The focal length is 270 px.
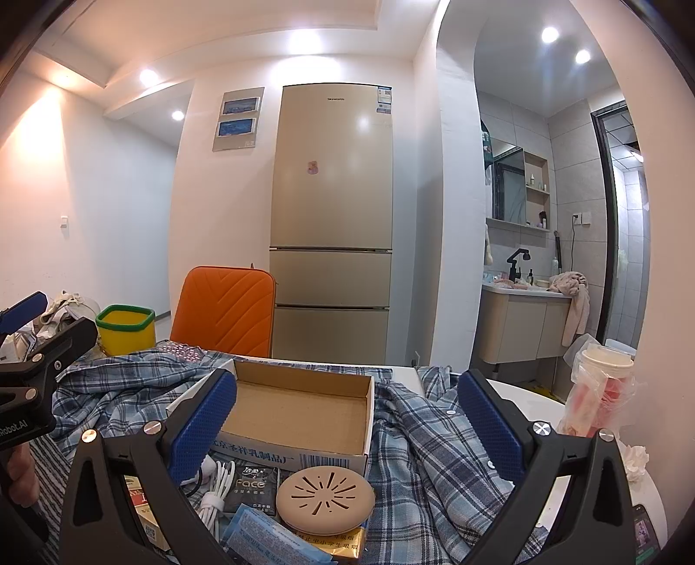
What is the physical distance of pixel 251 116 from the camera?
1.428 metres

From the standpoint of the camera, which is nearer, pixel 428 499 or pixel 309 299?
pixel 428 499

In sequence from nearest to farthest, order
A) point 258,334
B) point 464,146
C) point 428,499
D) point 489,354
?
point 428,499 → point 258,334 → point 464,146 → point 489,354

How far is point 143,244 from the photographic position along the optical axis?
2.475 metres

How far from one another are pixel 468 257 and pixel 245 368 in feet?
3.668

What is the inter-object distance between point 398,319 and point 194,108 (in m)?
2.155

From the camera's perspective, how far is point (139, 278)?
246.1 centimetres

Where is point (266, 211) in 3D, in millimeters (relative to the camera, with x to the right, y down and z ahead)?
(-497, -506, 1541)

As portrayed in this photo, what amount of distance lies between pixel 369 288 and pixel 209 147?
1469 millimetres

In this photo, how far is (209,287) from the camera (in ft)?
2.156

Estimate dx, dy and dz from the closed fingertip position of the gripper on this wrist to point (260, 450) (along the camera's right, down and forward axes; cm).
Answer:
(-8.8, 12.4, 9.8)

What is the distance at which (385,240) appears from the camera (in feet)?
3.582

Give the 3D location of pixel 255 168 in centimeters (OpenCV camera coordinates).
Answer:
(-57.8, -79.1, 149.5)

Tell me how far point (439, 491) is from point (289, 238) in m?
1.037

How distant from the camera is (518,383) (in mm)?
1727

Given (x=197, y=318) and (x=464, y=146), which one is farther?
(x=464, y=146)

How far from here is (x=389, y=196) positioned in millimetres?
1066

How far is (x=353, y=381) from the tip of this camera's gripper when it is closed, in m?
0.284

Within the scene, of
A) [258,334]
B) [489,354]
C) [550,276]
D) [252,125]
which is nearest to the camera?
[258,334]

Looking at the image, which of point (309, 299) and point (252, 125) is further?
point (252, 125)

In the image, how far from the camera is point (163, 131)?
217.4cm

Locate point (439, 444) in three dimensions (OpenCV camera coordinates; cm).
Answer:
(9.9, 16.2, 23.9)

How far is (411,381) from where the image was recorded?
0.470 m

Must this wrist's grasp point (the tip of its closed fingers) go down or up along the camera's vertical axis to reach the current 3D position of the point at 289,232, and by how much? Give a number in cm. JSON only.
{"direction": "up", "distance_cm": 28.7}

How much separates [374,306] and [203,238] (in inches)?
48.04

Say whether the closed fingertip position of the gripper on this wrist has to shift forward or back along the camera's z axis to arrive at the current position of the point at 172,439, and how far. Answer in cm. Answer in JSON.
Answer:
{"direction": "back", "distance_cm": 7.2}

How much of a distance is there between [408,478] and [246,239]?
62.98 inches
